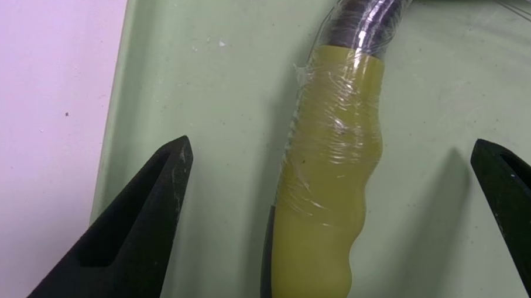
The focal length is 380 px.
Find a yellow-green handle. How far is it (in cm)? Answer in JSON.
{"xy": [335, 148], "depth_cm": 10.5}
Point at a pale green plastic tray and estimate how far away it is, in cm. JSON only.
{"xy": [488, 80], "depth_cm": 13.3}
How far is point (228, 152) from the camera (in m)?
0.136
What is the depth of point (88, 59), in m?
0.137
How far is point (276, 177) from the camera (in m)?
0.136
